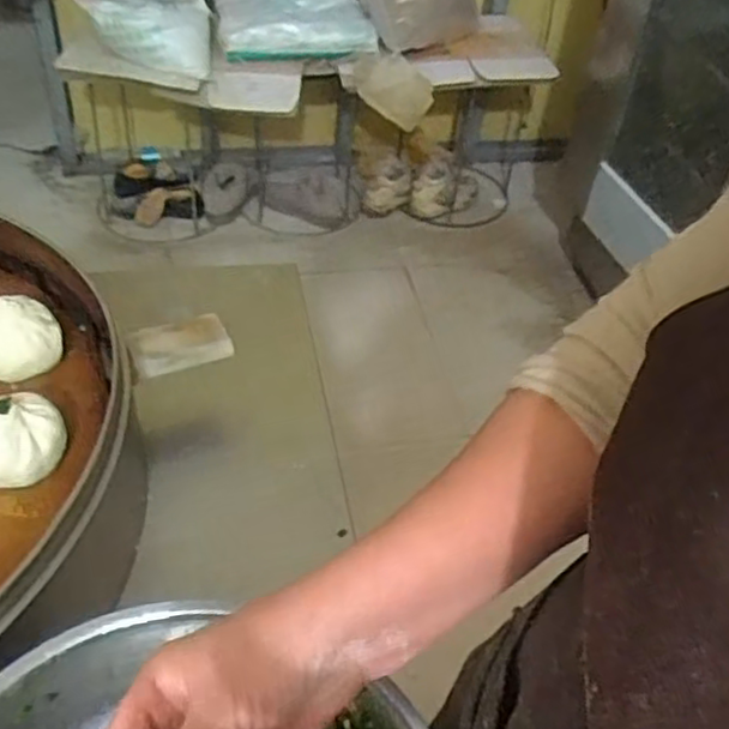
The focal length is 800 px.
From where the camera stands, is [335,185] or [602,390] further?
[335,185]

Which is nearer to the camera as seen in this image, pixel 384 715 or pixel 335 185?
pixel 384 715

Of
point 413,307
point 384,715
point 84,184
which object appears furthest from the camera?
point 84,184

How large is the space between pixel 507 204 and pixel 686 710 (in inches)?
84.98

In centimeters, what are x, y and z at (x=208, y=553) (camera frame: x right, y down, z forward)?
(-10.9, 13.2, 55.6)

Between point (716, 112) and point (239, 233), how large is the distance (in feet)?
3.753

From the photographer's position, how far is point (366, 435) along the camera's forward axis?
1618 millimetres

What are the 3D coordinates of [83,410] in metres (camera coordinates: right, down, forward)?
(-0.188, 0.031, 0.541)

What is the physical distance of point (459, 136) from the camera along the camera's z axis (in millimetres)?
2308

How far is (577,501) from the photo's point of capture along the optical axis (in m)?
0.352

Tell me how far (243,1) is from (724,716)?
1.833 m

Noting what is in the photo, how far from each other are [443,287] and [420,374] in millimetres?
327

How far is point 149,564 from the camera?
544mm

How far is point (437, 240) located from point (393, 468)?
804 mm

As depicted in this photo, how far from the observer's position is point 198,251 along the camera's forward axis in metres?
2.055

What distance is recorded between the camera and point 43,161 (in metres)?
2.165

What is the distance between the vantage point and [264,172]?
2.249 metres

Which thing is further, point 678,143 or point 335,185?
point 335,185

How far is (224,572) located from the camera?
554mm

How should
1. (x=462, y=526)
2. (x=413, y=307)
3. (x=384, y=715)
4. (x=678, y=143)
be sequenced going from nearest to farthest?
(x=462, y=526) < (x=384, y=715) < (x=678, y=143) < (x=413, y=307)

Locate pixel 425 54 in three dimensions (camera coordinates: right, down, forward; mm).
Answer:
(139, -707, 1878)

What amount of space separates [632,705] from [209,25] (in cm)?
175.9

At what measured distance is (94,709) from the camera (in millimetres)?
425
